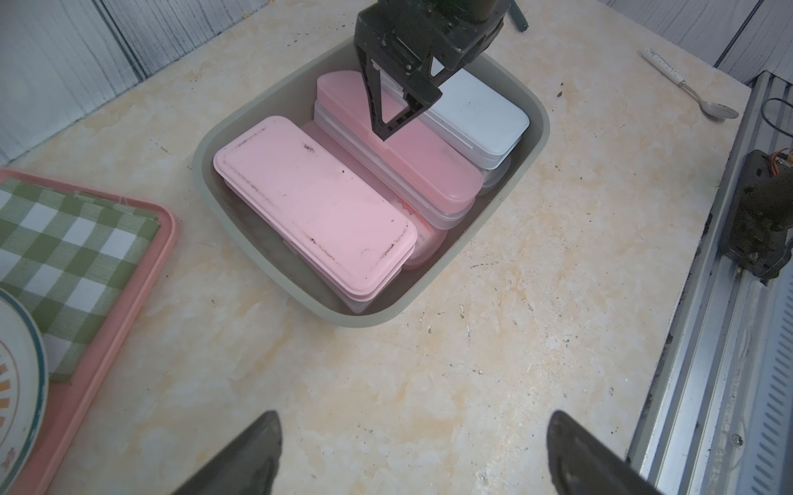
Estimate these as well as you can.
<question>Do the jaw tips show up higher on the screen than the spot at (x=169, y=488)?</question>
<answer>Yes.</answer>
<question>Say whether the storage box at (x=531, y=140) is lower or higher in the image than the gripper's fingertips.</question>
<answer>In the image, the storage box at (x=531, y=140) appears higher than the gripper's fingertips.</answer>
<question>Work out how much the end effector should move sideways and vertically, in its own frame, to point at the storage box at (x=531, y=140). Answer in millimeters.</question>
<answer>Move 151 millimeters right and 57 millimeters up.</answer>
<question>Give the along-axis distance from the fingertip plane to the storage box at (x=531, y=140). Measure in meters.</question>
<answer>0.29 meters from the fingertips.</answer>
